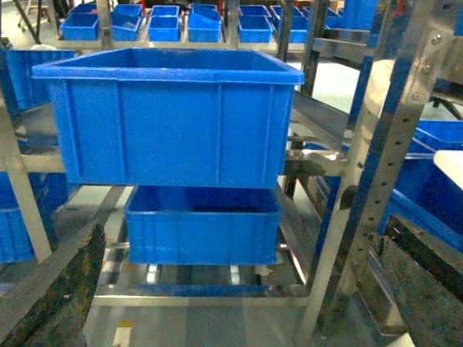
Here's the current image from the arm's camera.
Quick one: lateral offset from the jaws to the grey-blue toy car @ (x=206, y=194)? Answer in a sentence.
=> The camera can't see the grey-blue toy car from here.
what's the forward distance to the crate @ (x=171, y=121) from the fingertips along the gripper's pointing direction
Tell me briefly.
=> 33.6 cm forward.
